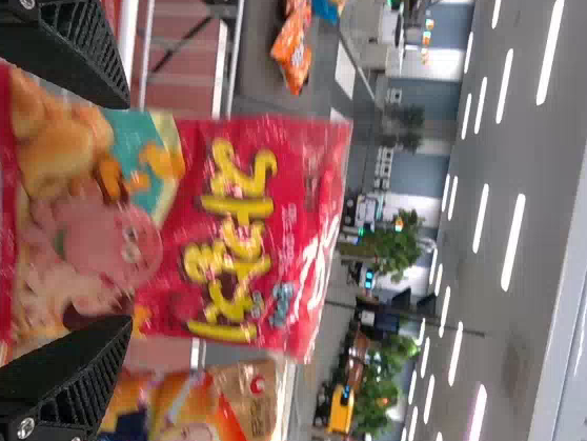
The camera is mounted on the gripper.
> Which object, pixel <283, 99> or the red bag seen at <227, 234>, has more distance to the camera?
pixel <283, 99>
> Which of pixel <200, 160> and pixel <246, 408> is at the greater distance from the camera?
pixel <246, 408>
> Work out how far pixel <550, 428> is from the camera's viewpoint. Give it in centimeters.
27.6
> What's the distance from my viewpoint to pixel <557, 311>? Give it in centimeters.
26.7
